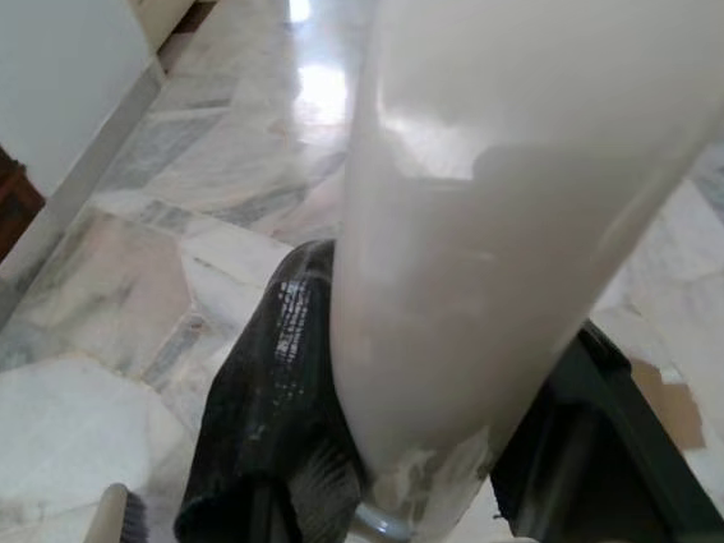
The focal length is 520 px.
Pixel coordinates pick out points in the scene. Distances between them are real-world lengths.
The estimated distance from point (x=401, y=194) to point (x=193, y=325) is 966 mm.
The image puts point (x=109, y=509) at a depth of 719 mm.
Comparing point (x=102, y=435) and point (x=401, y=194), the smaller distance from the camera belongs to point (x=401, y=194).
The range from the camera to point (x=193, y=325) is 972 mm.
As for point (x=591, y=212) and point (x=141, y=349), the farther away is point (x=141, y=349).
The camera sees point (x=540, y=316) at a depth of 74 mm.
